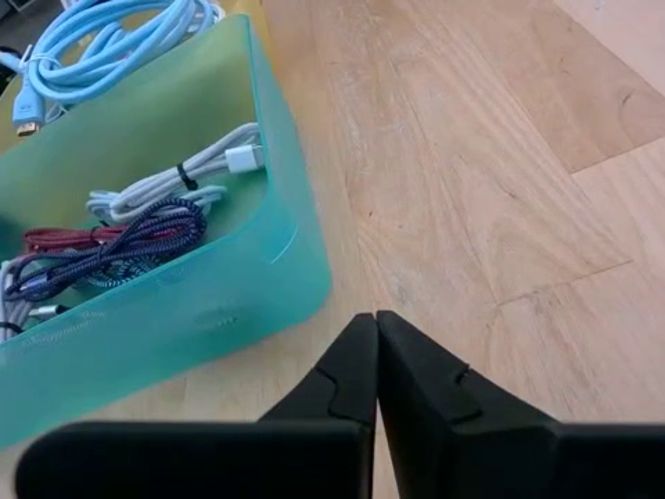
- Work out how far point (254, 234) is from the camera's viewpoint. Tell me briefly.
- 15cm from the camera.
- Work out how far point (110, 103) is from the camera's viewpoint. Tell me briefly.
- 29cm from the camera.
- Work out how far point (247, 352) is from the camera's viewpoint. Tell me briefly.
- 20cm from the camera.
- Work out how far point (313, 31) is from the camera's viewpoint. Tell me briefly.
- 36cm from the camera.
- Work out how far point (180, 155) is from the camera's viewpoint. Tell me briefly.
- 32cm from the camera.
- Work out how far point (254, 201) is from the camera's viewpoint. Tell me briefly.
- 26cm from the camera.
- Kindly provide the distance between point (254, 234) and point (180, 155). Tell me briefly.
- Somewhere around 20cm.
